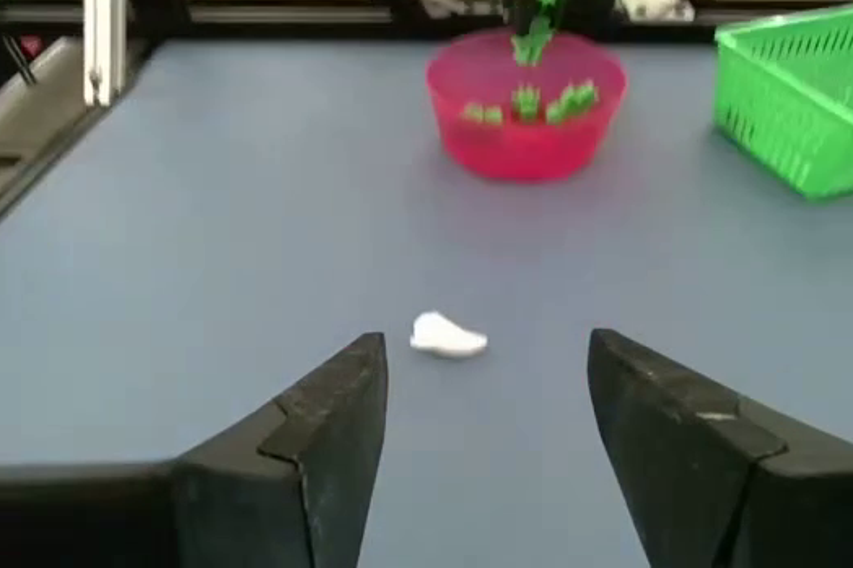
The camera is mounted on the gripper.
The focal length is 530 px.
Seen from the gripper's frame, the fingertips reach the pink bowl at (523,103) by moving 4.7cm right, 3.8cm up and 26.9cm forward.
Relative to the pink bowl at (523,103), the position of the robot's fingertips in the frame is lower.
